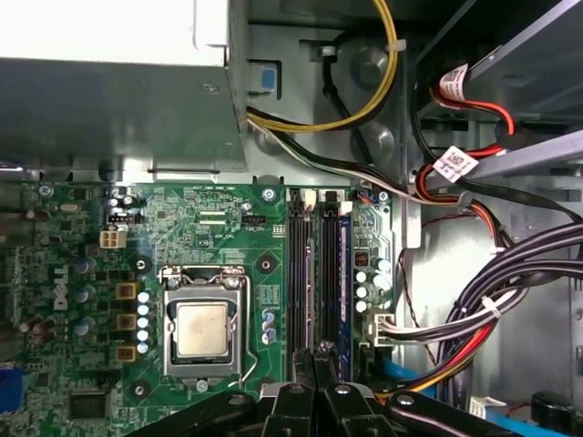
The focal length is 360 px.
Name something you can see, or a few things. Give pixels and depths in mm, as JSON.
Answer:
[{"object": "processor socket", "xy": [200, 329], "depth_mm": 212}, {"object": "dark blue ram stick", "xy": [344, 283], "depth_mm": 208}]

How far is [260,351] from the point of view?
221mm

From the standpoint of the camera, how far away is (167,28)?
0.08 metres

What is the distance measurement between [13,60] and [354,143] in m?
0.19

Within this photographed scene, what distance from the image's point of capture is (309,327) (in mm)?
219

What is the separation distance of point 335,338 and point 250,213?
0.300 feet

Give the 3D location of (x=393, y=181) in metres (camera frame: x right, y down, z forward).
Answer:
(0.063, -0.026, 0.221)

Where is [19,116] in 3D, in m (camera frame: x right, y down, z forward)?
(-0.092, -0.036, 0.121)

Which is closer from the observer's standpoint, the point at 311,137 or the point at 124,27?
the point at 124,27

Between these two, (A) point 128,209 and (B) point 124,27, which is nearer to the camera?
(B) point 124,27

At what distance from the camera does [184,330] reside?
0.21 m

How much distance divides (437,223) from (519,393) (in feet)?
0.45

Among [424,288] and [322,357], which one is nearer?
[322,357]

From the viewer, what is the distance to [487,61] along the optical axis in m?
0.16

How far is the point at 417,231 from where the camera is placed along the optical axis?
23.7cm

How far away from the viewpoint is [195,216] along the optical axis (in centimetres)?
22.0

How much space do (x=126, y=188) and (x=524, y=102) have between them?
0.24m

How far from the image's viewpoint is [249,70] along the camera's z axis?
0.769 feet
